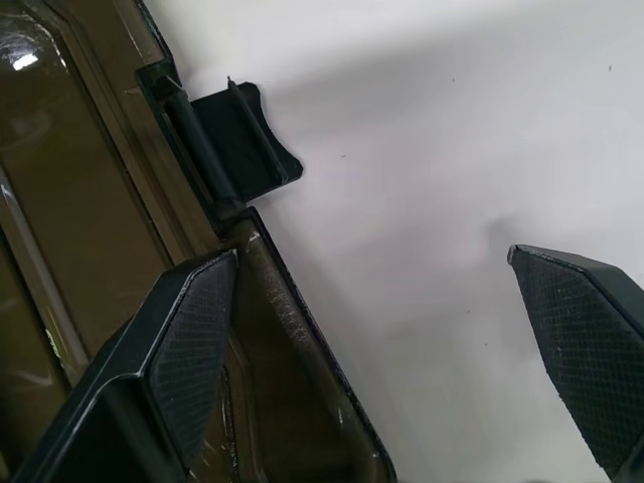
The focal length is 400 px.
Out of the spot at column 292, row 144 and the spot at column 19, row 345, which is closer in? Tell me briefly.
That would be the spot at column 19, row 345.

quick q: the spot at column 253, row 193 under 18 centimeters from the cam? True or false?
true

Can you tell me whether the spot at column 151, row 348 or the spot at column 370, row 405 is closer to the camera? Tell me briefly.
The spot at column 151, row 348 is in front.

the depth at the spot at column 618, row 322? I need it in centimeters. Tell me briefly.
I'd estimate 6.4 centimeters.

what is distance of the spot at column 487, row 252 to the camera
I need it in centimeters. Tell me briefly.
Somewhere near 11.7 centimeters.

